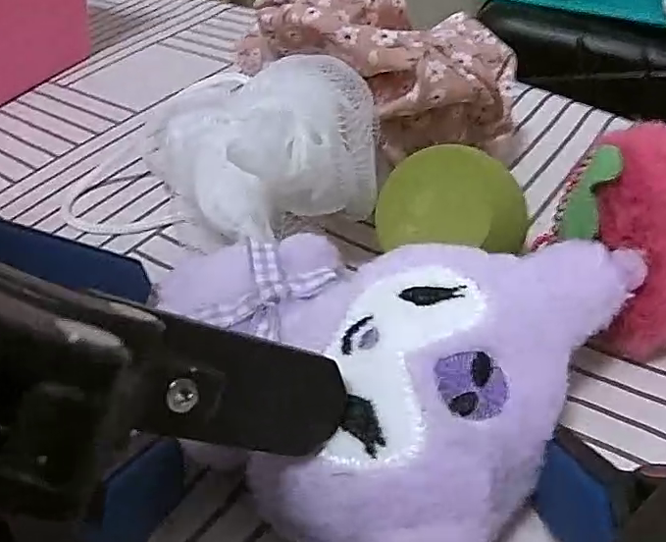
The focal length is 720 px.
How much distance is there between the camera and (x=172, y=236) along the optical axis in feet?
0.757

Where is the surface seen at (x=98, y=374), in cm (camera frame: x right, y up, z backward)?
(-2.6, -1.2, -7.8)

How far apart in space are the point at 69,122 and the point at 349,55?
156mm

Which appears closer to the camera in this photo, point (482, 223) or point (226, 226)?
point (482, 223)

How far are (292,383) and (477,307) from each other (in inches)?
1.75

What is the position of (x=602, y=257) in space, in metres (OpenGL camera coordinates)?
(0.062, 0.003, -0.162)

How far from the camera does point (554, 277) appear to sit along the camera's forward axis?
0.154m

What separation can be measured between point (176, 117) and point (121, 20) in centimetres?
20.7

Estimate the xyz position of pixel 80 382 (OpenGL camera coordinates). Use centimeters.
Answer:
(-2.8, -1.2, -7.7)

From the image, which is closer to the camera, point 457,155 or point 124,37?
point 457,155

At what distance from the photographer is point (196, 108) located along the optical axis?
223 millimetres

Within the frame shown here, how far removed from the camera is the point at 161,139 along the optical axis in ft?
0.737

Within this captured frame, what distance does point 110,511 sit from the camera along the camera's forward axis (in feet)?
0.333

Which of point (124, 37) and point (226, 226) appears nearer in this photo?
point (226, 226)

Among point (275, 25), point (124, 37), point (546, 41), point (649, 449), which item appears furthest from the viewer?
point (546, 41)

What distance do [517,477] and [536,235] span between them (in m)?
0.112

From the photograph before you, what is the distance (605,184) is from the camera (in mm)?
172

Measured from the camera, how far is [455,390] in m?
0.134

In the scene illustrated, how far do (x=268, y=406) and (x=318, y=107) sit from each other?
9.3cm

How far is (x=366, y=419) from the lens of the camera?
0.431 feet

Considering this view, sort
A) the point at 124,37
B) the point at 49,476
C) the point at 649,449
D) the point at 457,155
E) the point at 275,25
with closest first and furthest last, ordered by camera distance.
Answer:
the point at 49,476
the point at 649,449
the point at 457,155
the point at 275,25
the point at 124,37

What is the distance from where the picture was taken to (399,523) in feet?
0.410

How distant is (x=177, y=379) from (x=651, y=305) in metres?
0.121
